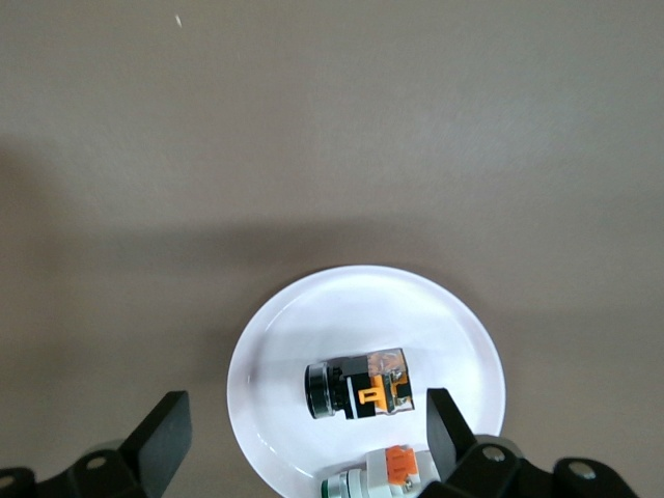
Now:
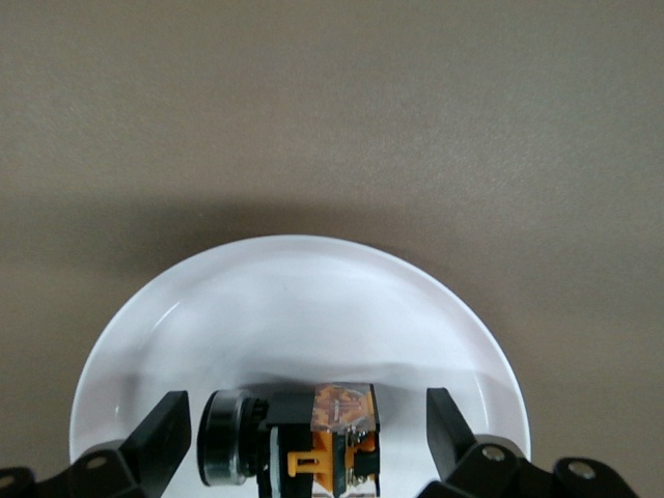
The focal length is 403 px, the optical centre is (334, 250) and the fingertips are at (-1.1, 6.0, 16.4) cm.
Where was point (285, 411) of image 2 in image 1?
[352, 368]
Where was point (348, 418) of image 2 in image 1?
[389, 367]
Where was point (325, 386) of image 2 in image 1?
[372, 353]
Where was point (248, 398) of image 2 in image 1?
[328, 367]
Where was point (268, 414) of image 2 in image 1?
[343, 371]
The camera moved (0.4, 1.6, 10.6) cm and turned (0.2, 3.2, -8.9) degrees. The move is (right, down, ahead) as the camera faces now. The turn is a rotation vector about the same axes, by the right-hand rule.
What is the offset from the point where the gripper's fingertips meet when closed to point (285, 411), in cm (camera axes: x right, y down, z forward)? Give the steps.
In image 1: (352, 368)
Lens distortion: small
With the camera's turn undone = (352, 368) rotated by (-0.2, -3.2, 8.9) degrees = (311, 369)
Disparity in y = 369 - 411 = -42 px
Pixels from centre = 369 - 250 = 119 px
Depth = (focal length × move down - pixels from centre × move ahead) / disparity = (403 × 1.6 - 119 × 10.6) / (-42) = (644.8 - 1261.4) / (-42) = -616.6 / (-42) = 14.7 cm
Right of the camera = (x - centre x) × depth / focal length = (285 - 334) × 14.7 / 403 = -1.8 cm
Down from the camera = (y - centre y) × depth / focal length = (411 - 250) × 14.7 / 403 = 5.9 cm
From the fingertips = (right, down, depth) - fingertips = (-1.8, 5.9, 14.7) - (-1.1, 6.0, 16.4) = (-0.7, -0.1, -1.7) cm
Between the fingers? yes
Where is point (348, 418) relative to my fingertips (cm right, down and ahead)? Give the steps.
In image 1: (389, 367)
Lens distortion: small
With the camera's turn undone = (389, 367) rotated by (-0.2, -3.2, 8.9) degrees = (348, 373)
Disparity in y = 373 - 418 = -45 px
Pixels from centre = 373 - 250 = 123 px
Depth = (focal length × move down - pixels from centre × move ahead) / disparity = (403 × 1.6 - 123 × 10.6) / (-45) = (644.8 - 1303.8) / (-45) = -659 / (-45) = 14.6 cm
Right of the camera = (x - centre x) × depth / focal length = (348 - 334) × 14.6 / 403 = 0.5 cm
Down from the camera = (y - centre y) × depth / focal length = (418 - 250) × 14.6 / 403 = 6.1 cm
From the fingertips = (right, down, depth) - fingertips = (0.5, 6.1, 14.6) - (-1.1, 6.0, 16.4) = (1.6, 0.1, -1.8) cm
Between the fingers? yes
